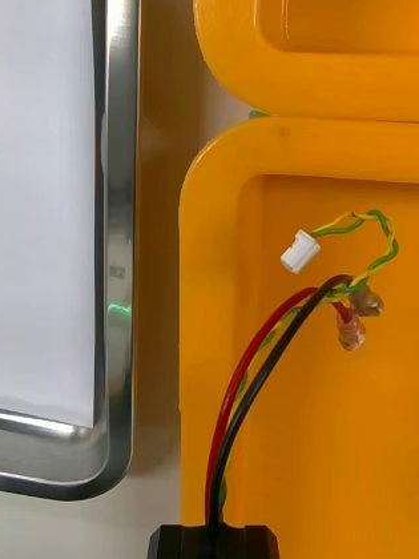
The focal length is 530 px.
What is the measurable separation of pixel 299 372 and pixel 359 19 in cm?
14.1

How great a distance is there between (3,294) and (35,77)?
0.317ft

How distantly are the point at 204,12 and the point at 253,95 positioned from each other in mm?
23

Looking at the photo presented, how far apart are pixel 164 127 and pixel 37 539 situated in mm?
243

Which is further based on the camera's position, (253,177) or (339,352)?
(339,352)

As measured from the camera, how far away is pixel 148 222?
22.3cm

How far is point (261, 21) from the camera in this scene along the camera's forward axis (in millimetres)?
130

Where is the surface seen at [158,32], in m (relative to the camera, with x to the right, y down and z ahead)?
(-0.019, -0.093, 0.198)

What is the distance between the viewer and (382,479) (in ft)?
0.797

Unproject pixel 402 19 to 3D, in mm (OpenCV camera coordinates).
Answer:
(67, -90, 180)

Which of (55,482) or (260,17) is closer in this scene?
(260,17)

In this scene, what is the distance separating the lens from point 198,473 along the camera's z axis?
0.591 ft

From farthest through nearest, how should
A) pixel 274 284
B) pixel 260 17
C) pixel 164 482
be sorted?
1. pixel 164 482
2. pixel 274 284
3. pixel 260 17

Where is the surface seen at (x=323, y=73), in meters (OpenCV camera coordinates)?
(0.028, -0.051, 0.130)

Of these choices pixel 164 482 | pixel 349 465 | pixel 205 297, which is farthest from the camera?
pixel 164 482

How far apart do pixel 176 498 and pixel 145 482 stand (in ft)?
0.059

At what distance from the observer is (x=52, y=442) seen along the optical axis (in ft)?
0.832

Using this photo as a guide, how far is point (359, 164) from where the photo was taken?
13.6cm

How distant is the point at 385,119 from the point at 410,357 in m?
0.122

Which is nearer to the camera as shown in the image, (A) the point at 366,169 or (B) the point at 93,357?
(A) the point at 366,169

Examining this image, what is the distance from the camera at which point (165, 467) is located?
10.48 inches

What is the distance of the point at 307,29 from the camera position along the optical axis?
0.186 metres

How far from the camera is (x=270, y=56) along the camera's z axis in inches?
5.16
